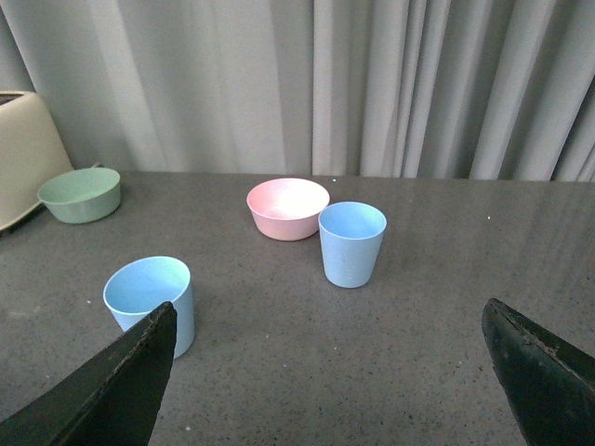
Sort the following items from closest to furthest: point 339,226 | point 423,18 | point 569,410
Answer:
point 569,410, point 339,226, point 423,18

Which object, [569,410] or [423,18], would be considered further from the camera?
[423,18]

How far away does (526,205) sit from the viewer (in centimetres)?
61.2

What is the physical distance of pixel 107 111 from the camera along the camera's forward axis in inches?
27.28

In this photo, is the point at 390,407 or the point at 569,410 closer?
the point at 569,410

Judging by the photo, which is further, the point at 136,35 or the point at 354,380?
the point at 136,35

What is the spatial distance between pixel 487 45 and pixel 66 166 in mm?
763

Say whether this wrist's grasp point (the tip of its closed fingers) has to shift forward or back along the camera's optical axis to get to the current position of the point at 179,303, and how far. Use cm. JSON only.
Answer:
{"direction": "forward", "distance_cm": 23.2}

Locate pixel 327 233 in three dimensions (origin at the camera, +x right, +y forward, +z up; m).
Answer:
(0.033, 0.407, -0.007)

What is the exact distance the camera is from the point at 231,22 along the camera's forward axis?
0.577m

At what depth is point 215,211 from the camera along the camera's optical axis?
0.608 metres

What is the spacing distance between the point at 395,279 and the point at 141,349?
0.417 m

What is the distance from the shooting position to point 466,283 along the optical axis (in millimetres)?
456

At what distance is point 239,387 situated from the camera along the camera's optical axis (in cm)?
34.1

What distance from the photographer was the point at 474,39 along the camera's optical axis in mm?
567

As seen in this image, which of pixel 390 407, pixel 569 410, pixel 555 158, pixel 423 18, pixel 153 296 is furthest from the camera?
pixel 555 158

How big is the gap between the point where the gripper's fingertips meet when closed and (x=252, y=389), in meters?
0.275

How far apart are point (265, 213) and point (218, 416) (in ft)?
1.072

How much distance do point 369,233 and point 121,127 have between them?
534 millimetres

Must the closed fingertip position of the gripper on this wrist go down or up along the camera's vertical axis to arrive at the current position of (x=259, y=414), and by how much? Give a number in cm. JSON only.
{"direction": "down", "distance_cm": 14.0}

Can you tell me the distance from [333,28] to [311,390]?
19.69 inches

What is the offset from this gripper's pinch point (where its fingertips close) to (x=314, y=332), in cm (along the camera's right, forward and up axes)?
(1.0, 29.5, -8.9)

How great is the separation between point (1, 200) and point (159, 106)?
0.287m

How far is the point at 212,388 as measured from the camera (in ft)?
1.117

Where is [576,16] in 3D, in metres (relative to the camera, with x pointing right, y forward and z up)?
(0.410, 0.540, 0.311)

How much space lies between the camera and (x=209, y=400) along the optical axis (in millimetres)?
331

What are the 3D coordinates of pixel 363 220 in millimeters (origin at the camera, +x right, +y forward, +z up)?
(81, 459, 8)
